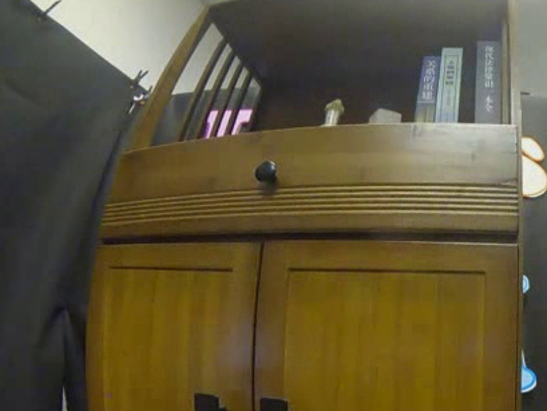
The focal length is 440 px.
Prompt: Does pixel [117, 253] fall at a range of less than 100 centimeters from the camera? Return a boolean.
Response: true

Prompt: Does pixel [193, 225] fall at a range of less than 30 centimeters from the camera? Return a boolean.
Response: false

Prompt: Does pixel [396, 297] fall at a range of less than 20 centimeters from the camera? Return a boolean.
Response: false

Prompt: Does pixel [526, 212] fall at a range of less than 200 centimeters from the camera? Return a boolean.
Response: true

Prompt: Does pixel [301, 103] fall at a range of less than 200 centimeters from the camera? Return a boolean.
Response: true

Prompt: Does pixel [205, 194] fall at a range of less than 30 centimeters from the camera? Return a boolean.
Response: false

